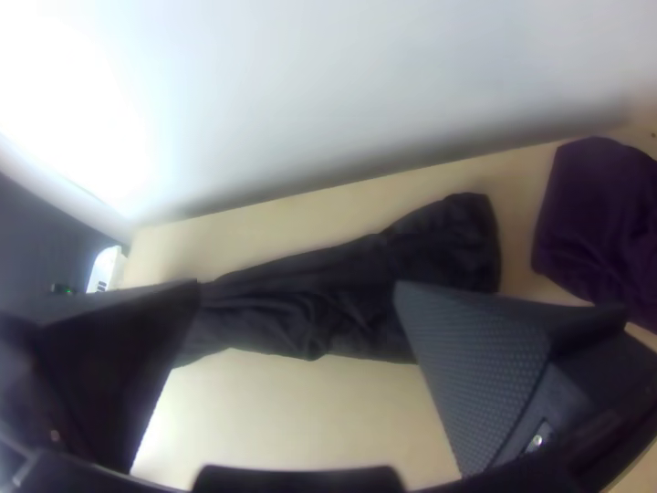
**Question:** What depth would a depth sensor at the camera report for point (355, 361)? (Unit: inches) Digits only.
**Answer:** 14.2

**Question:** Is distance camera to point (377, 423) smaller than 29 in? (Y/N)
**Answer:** Y.

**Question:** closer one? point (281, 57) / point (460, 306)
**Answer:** point (460, 306)

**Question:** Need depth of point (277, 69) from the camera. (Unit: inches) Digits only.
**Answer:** 15.9

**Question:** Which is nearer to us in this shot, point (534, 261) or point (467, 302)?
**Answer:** point (467, 302)

